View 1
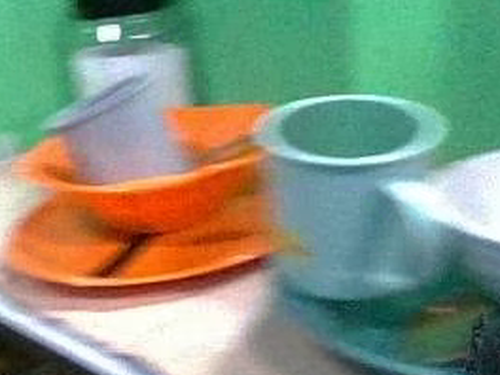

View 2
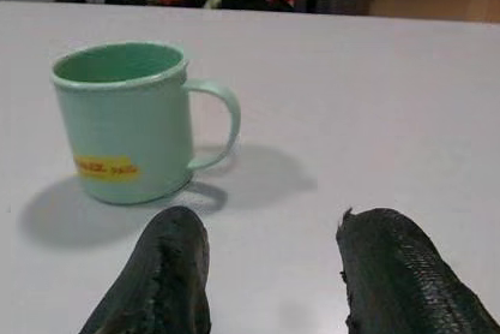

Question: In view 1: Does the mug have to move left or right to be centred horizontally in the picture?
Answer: Left.

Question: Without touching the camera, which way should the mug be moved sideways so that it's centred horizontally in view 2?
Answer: Right.

